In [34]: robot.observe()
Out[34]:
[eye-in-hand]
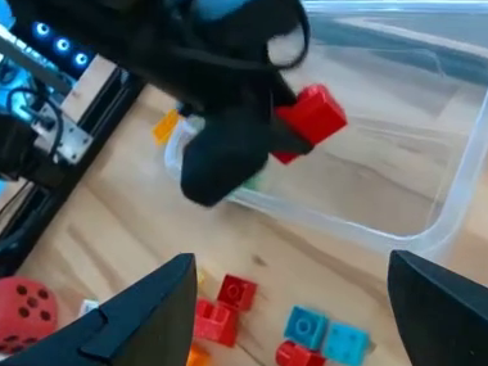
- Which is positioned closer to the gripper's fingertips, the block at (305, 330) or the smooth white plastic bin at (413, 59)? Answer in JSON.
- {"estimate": "block"}
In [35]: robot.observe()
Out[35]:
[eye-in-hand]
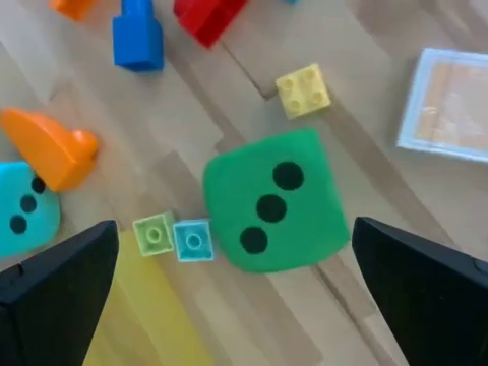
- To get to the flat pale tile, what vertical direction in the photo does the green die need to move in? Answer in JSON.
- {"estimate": "up"}
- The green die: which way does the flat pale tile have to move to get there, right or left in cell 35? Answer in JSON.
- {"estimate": "left"}
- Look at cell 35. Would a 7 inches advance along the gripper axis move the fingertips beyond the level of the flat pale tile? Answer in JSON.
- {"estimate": true}
